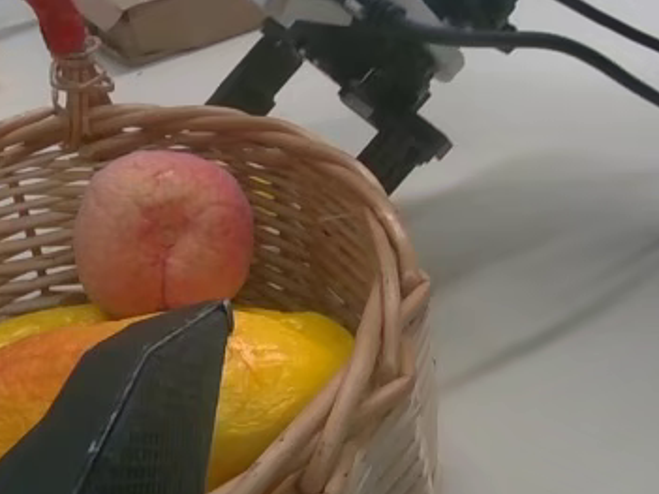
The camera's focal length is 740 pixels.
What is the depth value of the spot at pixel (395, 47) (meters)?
0.280 meters
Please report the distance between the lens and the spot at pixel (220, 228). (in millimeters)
241 millimeters
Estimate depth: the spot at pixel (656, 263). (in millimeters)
301 millimeters
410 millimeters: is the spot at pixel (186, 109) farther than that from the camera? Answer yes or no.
no
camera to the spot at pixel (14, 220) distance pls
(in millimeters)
274 millimeters
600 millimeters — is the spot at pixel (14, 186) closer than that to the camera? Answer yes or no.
yes
